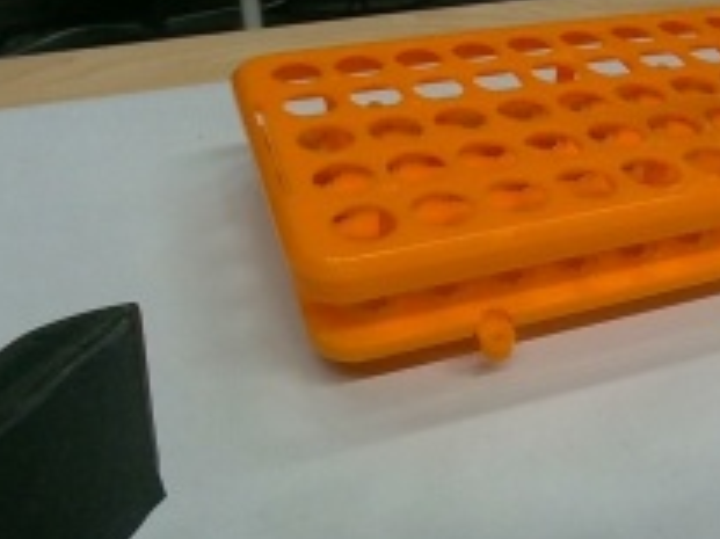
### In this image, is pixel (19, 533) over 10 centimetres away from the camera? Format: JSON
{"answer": false}

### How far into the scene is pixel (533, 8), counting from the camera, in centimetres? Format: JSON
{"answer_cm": 48.5}

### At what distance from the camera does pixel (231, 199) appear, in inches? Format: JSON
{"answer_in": 11.8}

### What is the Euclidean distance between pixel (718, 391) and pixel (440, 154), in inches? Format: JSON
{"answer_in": 4.4}

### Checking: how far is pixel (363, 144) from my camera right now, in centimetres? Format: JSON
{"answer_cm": 23.9}

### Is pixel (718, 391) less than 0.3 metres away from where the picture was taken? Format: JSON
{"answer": true}

